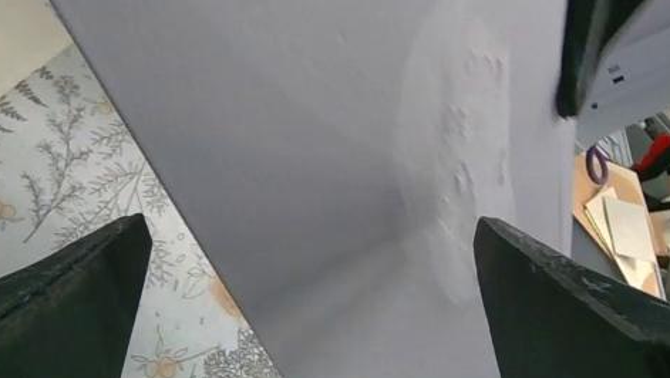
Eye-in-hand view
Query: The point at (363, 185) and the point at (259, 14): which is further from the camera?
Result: the point at (363, 185)
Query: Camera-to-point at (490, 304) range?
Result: 13.2 centimeters
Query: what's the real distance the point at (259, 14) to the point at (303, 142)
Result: 2.8 centimeters
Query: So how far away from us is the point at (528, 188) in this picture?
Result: 18.2 centimeters
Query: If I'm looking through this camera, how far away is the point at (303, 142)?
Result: 12.3 centimeters
